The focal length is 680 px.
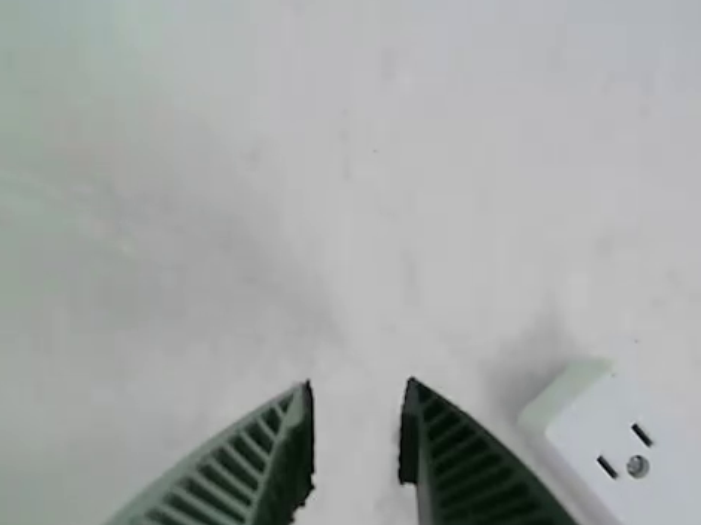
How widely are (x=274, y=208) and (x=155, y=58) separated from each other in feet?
0.16

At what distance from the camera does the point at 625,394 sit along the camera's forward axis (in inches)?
6.17

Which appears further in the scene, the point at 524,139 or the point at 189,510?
the point at 524,139

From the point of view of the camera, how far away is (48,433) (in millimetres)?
164

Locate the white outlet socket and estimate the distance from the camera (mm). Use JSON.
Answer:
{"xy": [628, 467], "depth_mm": 160}

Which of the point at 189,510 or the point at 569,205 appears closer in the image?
the point at 189,510

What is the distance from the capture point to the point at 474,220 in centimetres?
17.5

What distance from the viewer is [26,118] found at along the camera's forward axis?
0.560 feet

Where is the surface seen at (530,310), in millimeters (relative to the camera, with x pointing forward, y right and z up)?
(174, 46, -12)

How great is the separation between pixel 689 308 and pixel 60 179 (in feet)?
0.53

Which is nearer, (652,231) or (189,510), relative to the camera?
(189,510)

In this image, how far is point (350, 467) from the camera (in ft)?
0.55

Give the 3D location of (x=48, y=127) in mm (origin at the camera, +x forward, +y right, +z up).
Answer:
(171, -76, 34)

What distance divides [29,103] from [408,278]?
0.346 ft

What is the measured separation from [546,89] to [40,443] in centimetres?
15.5

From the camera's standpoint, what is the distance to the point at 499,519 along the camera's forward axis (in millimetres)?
92

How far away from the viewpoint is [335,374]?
0.17 m

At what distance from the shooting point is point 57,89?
172 millimetres
